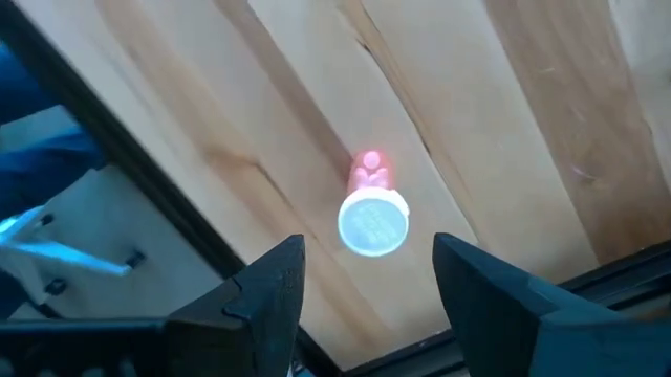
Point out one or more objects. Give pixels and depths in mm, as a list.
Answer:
- upright red bottle [372,218]: 131 mm

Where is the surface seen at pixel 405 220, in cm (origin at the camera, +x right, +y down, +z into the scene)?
(2.4, 1.2, 13.0)

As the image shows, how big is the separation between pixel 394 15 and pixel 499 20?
0.05 m

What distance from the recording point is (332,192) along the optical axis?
19.4 cm

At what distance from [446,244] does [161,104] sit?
16.1 cm

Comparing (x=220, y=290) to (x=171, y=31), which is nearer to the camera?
(x=220, y=290)

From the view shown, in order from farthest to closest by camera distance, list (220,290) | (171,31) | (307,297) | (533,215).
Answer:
1. (307,297)
2. (533,215)
3. (171,31)
4. (220,290)

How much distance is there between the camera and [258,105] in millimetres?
176

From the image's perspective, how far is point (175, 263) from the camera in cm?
114.4

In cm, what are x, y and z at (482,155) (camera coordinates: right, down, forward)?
(7.5, -1.8, 18.1)

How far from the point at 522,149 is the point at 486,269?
0.12m

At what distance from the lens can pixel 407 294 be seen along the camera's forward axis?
0.22m

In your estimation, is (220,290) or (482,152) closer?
(220,290)

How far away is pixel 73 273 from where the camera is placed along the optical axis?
1193 millimetres

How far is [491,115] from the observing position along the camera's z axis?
172 mm

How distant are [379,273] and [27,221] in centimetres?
135.3

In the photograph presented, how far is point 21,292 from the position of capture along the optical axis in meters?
1.25

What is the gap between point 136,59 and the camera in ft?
0.56
